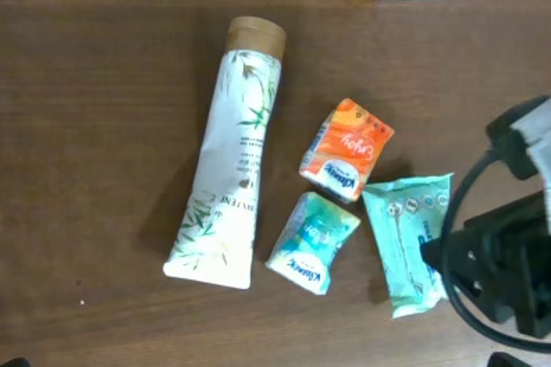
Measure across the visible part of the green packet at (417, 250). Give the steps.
Actual span: about 11.6 cm
Opposite edges: (405, 178), (427, 310)
Span in pixels = sqrt((427 - 405)^2 + (310 - 178)^2) = 134 px
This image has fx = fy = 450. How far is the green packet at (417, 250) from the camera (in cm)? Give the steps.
Distance = focal length * actual span / span in pixels = 450 * 11.6 / 134 = 39.0 cm
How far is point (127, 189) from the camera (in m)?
0.37
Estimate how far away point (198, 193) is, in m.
0.35
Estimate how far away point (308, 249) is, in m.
0.36
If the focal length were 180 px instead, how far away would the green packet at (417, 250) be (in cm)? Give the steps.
Distance = focal length * actual span / span in pixels = 180 * 11.6 / 134 = 15.6 cm
